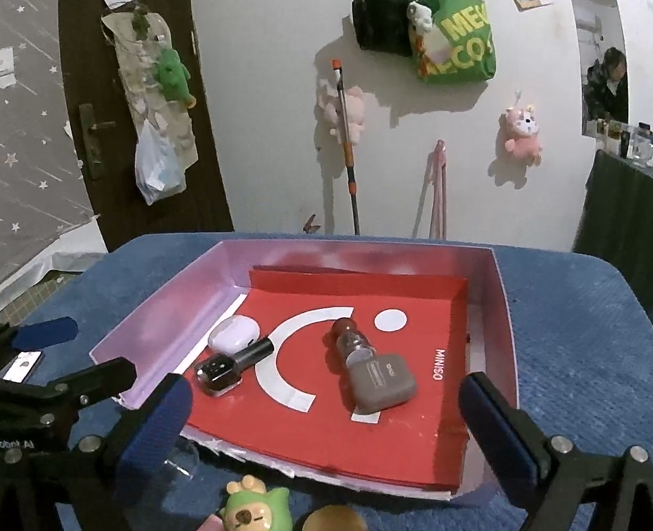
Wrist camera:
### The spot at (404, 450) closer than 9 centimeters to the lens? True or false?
false

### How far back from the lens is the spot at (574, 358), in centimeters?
Roughly 22.9 centimeters from the viewpoint.

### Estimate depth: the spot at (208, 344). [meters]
It's roughly 0.324 meters from the lens.

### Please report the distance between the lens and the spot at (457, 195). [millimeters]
Roughly 1353 millimeters.

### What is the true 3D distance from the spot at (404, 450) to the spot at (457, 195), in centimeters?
Looks like 135.3 centimeters.

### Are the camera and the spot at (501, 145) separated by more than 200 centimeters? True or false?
false

